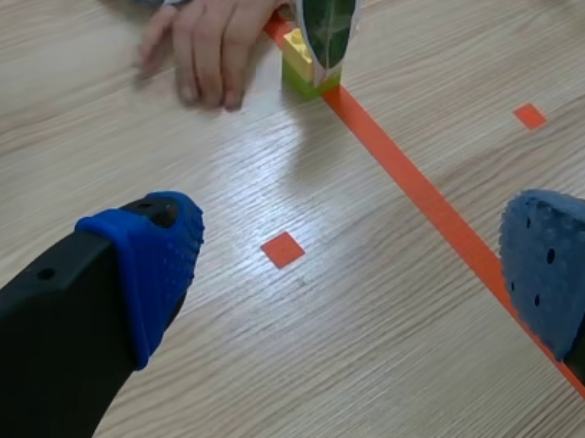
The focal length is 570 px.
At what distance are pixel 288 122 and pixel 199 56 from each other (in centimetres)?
7.8

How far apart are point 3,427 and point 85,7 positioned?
43.6cm

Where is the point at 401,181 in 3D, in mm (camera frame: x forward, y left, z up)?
(376, -73, 25)

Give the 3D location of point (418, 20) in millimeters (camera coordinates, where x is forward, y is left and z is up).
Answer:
(455, -104, 164)

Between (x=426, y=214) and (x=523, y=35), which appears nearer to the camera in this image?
(x=426, y=214)

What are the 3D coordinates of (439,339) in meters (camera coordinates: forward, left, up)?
(0.322, -0.083, -0.069)

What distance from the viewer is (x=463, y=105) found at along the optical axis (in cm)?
41.1

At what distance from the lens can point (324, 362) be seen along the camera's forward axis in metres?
0.31

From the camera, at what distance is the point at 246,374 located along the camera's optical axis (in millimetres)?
309

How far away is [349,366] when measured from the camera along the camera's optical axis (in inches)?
12.33

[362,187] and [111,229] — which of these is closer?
[111,229]

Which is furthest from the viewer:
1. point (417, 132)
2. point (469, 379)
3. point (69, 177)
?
point (417, 132)

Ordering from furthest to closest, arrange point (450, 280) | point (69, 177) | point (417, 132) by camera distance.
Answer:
point (417, 132) > point (69, 177) > point (450, 280)

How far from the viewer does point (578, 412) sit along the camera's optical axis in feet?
1.00

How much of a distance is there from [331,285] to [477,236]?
101 mm

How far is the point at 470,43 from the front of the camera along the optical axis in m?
0.44

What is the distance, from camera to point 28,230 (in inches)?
13.63

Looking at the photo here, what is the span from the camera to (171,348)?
0.31 m

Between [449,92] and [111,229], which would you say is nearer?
[111,229]

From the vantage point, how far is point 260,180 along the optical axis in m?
0.37

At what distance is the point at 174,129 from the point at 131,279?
0.30 meters

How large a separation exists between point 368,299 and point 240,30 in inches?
8.21
